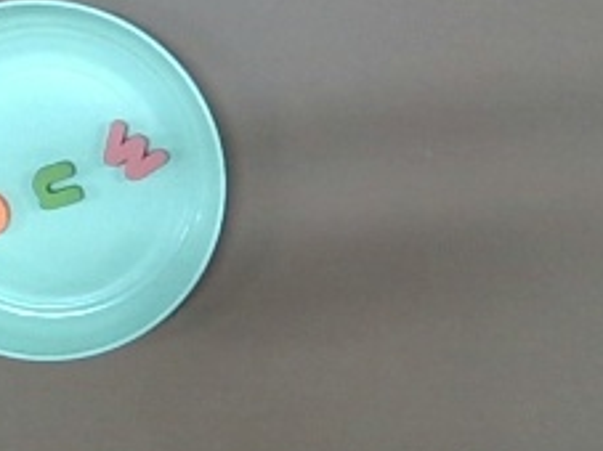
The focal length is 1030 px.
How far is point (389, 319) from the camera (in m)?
0.580
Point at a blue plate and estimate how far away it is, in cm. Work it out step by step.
Position in the image: (41, 176)
Opposite edges: (41, 1), (41, 359)
Size in the image = 359 - 1 = 358 px
Actual size: about 19.6 cm
Depth = focal length * actual size / size in the image = 1030 * 19.6 / 358 = 56.4 cm
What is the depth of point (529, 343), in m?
0.580
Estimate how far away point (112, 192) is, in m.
0.570
